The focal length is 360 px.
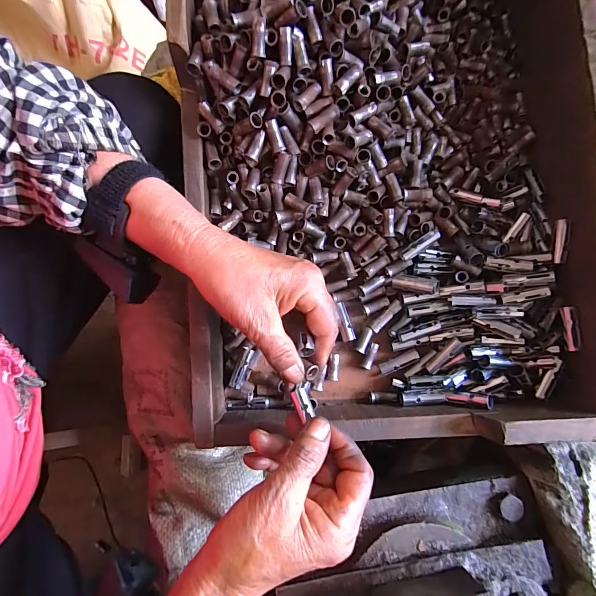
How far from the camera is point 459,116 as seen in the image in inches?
13.64

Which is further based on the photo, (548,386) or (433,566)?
(548,386)

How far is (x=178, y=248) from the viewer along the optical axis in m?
0.238

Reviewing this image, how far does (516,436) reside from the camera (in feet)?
0.850

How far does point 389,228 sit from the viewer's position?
1.047 feet

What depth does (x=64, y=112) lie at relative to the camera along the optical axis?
246 mm

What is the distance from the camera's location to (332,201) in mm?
318

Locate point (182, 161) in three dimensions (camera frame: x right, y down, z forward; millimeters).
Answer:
(-97, -116, 306)

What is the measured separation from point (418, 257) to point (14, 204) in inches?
12.74

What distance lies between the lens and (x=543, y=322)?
0.301 meters

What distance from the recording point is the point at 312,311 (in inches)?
9.76

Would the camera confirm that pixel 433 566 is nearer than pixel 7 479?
Yes

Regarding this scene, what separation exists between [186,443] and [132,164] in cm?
23.6

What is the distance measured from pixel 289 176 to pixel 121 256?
0.149 metres

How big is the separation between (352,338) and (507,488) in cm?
17.2

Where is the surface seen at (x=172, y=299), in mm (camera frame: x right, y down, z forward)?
(-121, 1, 349)

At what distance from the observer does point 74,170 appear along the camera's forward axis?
241 mm

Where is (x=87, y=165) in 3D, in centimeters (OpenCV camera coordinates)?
(-14.4, -9.0, 24.7)

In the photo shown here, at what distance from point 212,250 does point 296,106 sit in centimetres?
14.1

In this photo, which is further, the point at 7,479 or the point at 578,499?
the point at 7,479

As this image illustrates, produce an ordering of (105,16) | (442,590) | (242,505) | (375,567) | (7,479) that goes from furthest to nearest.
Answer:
1. (105,16)
2. (7,479)
3. (375,567)
4. (442,590)
5. (242,505)

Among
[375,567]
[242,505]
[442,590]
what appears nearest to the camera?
[242,505]

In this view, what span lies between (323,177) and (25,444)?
35.9 cm
